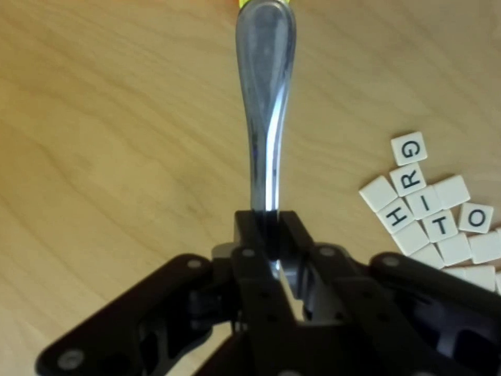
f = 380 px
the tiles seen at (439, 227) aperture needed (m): 0.020
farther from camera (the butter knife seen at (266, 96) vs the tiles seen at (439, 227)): tiles
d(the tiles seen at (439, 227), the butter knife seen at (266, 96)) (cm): 18.1
